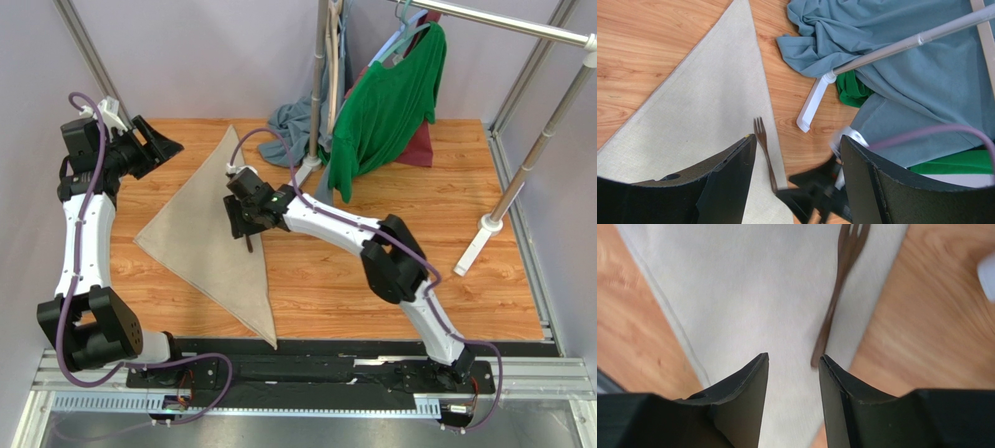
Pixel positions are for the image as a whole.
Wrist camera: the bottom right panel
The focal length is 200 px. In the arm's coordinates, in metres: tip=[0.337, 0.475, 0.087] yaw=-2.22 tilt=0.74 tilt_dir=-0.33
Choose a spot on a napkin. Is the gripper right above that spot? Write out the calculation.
Napkin: at (751, 294)
Spot straight below the gripper: (810, 341)
Error right in the image ≈ -0.065 m
Error up in the image ≈ 0.049 m
Image right, in the arm's axes = (cos(yaw), sin(yaw)) = (cos(-2.22), sin(-2.22)) = (-0.605, -0.797)
Image up, in the arm's axes = (-sin(yaw), cos(yaw)) = (0.797, -0.605)
Move = error right × image right + error up × image up = -0.065 × (-0.605, -0.797) + 0.049 × (0.797, -0.605) = (0.078, 0.022) m
New position = tip + move = (0.337, 0.475) + (0.078, 0.022) = (0.415, 0.497) m
Length of the move = √(0.078² + 0.022²) = 0.081 m
Lined up (within 0.02 m)? 0.081 ≥ 0.02, so no
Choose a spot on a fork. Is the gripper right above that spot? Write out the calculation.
Fork: at (835, 294)
Spot straight below the gripper: (810, 341)
Error right in the image ≈ 0.024 m
Error up in the image ≈ 0.047 m
Image right, in the arm's axes = (cos(yaw), sin(yaw)) = (cos(-2.22), sin(-2.22)) = (-0.605, -0.797)
Image up, in the arm's axes = (-sin(yaw), cos(yaw)) = (0.797, -0.605)
Move = error right × image right + error up × image up = 0.024 × (-0.605, -0.797) + 0.047 × (0.797, -0.605) = (0.023, -0.048) m
New position = tip + move = (0.337, 0.475) + (0.023, -0.048) = (0.360, 0.427) m
Length of the move = √(0.023² + (-0.048)²) = 0.053 m
Lined up (within 0.02 m)? 0.053 ≥ 0.02, so no
